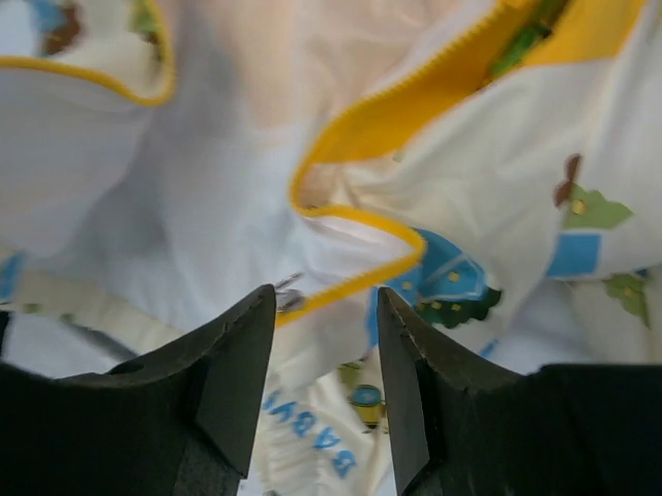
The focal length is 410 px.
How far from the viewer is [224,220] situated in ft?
0.854

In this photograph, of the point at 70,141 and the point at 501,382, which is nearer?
the point at 501,382

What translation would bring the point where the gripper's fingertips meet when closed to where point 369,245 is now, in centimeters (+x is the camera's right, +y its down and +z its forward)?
(2.1, -1.9, 5.7)

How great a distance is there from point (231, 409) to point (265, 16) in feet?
0.707

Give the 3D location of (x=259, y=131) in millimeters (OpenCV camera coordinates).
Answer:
(-48, -68, 243)

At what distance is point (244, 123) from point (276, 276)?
9.5 centimetres

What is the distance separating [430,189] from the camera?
0.653 ft

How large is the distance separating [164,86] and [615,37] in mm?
208

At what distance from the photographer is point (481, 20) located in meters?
0.157

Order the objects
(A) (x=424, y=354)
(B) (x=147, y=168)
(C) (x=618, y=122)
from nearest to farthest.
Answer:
(A) (x=424, y=354) → (C) (x=618, y=122) → (B) (x=147, y=168)

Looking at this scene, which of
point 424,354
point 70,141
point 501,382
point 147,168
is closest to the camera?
point 501,382

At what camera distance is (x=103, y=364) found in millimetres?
323

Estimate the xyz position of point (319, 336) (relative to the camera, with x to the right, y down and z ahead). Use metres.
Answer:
(-0.008, 0.038, 0.170)

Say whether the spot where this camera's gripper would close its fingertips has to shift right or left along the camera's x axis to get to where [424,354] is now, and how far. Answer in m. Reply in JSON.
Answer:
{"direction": "right", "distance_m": 0.023}

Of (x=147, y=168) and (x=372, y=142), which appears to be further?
(x=147, y=168)

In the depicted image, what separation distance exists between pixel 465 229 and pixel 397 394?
0.114 m

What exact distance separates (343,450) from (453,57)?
0.660ft

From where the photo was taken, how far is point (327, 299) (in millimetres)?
170

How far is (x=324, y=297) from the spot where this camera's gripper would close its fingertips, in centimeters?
2.1

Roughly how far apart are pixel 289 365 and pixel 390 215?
9.6cm

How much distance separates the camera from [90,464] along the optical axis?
48mm

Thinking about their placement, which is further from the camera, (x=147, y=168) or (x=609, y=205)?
(x=147, y=168)

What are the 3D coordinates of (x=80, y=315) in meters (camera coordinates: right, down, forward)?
(-0.192, 0.052, 0.299)

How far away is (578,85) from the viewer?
140 millimetres

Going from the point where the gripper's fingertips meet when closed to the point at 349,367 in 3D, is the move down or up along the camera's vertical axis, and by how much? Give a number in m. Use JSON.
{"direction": "down", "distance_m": 0.053}

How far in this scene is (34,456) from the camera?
4.0cm

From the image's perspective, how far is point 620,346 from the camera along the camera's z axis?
0.657 ft
